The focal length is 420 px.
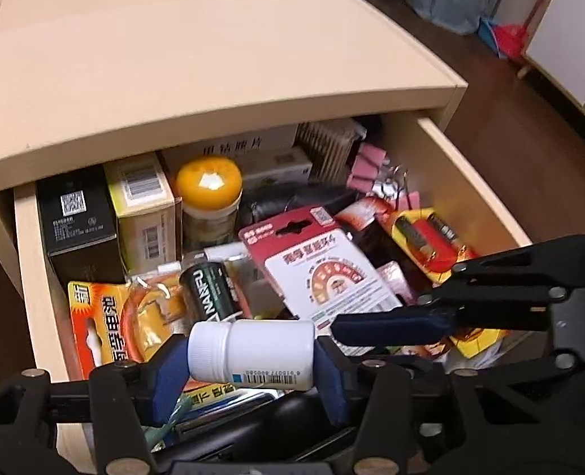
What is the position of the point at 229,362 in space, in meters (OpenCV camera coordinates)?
(-0.022, 0.044, 0.143)

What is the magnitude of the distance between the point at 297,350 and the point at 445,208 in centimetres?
24.9

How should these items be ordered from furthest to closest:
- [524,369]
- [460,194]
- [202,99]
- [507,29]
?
[507,29] > [460,194] > [202,99] > [524,369]

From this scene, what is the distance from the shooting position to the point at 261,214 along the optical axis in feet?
0.988

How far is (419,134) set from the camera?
0.352m

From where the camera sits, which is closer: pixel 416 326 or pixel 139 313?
pixel 416 326

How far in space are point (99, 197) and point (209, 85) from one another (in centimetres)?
9.9

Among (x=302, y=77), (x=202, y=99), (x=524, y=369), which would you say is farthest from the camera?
(x=302, y=77)

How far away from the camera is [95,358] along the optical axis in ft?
0.730

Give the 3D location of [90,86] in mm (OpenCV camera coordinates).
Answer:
(-126, -98, 236)

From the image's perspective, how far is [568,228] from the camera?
3.683 ft

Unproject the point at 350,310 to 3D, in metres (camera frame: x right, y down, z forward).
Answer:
(0.036, 0.045, 0.258)

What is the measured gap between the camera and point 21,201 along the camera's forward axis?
21.9cm

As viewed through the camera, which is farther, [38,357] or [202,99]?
[202,99]

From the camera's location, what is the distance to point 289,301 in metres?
0.245

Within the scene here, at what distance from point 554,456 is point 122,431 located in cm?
7.6

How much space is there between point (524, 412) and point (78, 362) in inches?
8.77

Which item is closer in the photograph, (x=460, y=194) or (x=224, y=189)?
(x=224, y=189)

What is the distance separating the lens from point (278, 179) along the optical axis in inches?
13.63

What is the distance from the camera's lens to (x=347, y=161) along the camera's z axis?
362 millimetres

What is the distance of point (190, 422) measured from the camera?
0.669 feet

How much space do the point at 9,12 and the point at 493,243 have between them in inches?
18.51

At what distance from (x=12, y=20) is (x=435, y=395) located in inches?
15.98
